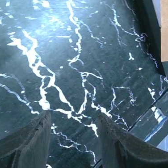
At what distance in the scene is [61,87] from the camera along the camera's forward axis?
0.907 feet

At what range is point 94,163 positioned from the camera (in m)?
0.38

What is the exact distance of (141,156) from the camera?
65mm

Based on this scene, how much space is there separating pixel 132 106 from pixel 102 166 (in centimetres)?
14.2

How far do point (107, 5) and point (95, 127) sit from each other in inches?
7.80

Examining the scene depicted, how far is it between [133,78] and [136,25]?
0.299 ft

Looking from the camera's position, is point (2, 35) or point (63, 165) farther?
point (63, 165)

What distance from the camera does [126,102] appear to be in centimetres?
35.8

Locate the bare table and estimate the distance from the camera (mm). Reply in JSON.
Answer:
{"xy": [25, 36], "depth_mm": 227}

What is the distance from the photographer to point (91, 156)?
36.6 cm

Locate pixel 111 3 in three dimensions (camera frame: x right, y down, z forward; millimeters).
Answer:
(37, -110, 269)

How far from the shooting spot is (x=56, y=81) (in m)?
0.27

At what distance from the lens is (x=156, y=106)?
413 mm

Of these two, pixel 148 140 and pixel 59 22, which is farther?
pixel 148 140

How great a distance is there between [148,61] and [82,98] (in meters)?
0.14

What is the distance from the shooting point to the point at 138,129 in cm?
41.0

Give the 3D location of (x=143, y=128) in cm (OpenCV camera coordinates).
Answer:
(12.8, 9.6, 41.8)

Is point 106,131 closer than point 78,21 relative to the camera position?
Yes
